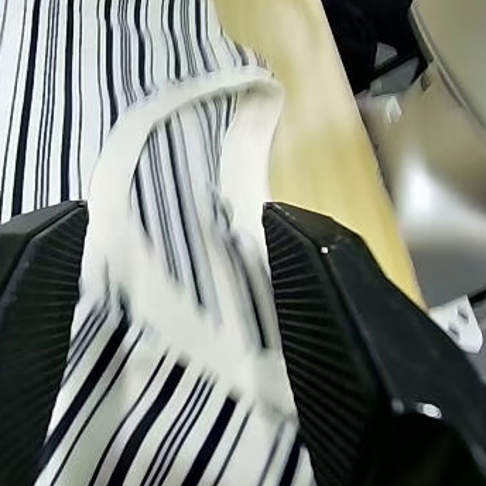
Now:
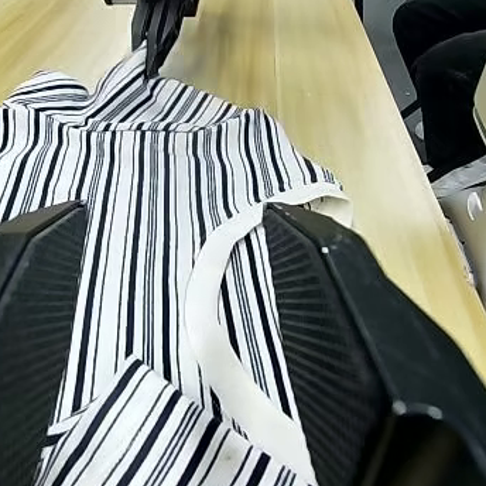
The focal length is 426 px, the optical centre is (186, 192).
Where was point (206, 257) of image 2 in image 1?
[118, 138]
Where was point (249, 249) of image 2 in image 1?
[169, 135]
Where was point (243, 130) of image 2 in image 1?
[168, 0]
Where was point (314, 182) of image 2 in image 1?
[245, 66]
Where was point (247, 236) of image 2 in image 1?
[168, 120]
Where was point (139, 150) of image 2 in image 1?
[34, 0]
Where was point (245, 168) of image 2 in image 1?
[166, 42]
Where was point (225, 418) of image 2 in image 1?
[136, 320]
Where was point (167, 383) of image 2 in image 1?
hidden
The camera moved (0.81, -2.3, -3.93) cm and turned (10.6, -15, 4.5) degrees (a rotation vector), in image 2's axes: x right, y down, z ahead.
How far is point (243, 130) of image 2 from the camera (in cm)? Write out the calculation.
Same point in image 1: (168, 0)
Lens distortion: small
Corrected for the turn = (168, 0) rotated by (-10.6, 15, -4.5) degrees = (267, 84)
Shift in y = 84 - 130 = -46 px
Pixels from centre = 84 - 192 = -108 px
Depth = (focal length × move down - pixels from centre × move ahead) / shift = (426 × (-2.3) - (-108) × (-3.93)) / (-46) = (-979.8 - 424.44) / (-46) = -1404.24 / (-46) = 30.5 cm
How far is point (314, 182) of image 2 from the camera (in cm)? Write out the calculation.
Same point in image 1: (245, 66)
Lens distortion: small
Corrected for the turn = (245, 66) rotated by (-10.6, 15, -4.5) degrees = (354, 134)
Shift in y = 134 - 182 = -48 px
Pixels from centre = 134 - 192 = -58 px
Depth = (focal length × move down - pixels from centre × move ahead) / shift = (426 × (-2.3) - (-58) × (-3.93)) / (-48) = (-979.8 - 227.94) / (-48) = -1207.74 / (-48) = 25.2 cm
